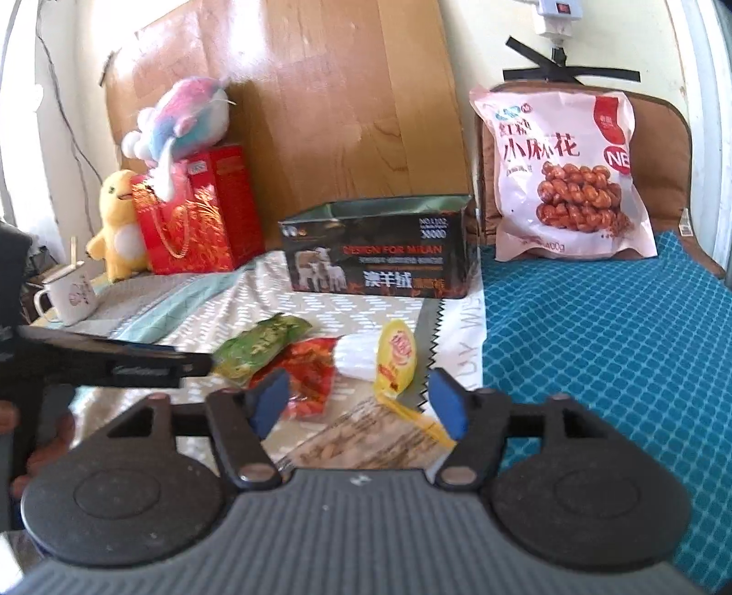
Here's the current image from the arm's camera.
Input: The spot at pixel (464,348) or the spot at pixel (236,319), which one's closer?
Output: The spot at pixel (464,348)
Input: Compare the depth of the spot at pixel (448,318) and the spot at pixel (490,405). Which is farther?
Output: The spot at pixel (448,318)
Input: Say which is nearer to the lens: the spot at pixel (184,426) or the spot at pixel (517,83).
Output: The spot at pixel (184,426)
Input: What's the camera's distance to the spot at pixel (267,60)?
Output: 44.3 cm
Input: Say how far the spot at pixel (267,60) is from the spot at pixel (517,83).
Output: 38.4 cm
